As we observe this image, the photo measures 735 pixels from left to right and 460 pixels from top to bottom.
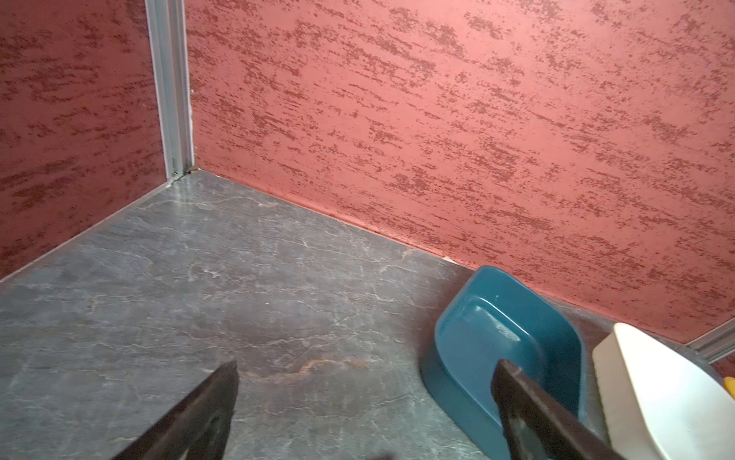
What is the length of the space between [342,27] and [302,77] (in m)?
0.093

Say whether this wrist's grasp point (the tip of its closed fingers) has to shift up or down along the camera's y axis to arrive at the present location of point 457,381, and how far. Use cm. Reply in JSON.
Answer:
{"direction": "down", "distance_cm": 9.1}

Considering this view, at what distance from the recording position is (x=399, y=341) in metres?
0.348

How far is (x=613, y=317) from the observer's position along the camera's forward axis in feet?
1.943

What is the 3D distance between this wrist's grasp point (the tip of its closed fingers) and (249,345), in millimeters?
239

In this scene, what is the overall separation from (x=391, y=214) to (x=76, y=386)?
45.2cm

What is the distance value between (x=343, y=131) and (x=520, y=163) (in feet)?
0.997

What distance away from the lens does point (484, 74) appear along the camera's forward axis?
1.232ft

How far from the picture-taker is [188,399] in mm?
74

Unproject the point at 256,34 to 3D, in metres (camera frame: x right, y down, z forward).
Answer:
(-0.164, -0.274, 0.391)

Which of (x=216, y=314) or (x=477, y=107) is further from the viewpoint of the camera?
(x=477, y=107)

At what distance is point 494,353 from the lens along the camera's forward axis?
1.239 ft

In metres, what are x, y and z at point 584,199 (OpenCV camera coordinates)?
(0.385, -0.047, 0.452)

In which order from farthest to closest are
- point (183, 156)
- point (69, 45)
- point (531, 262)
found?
point (531, 262) → point (183, 156) → point (69, 45)

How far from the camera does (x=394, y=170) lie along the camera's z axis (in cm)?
47.3

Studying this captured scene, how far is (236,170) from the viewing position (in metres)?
0.520

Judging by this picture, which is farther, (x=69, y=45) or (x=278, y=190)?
(x=278, y=190)

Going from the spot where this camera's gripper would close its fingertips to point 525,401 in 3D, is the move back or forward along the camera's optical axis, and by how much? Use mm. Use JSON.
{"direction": "back", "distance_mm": 18}

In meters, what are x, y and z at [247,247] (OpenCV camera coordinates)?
(-0.175, 0.027, 0.387)

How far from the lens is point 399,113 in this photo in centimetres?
42.0

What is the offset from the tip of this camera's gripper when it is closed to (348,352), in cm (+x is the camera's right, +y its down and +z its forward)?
(-1.9, 9.0, 22.0)

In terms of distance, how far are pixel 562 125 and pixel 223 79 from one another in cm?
54.8

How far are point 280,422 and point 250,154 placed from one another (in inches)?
16.53

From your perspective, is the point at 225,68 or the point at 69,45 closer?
the point at 69,45

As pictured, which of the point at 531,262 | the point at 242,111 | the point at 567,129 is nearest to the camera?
the point at 567,129

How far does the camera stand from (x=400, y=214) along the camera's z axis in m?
0.521

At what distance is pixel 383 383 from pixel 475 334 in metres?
0.173
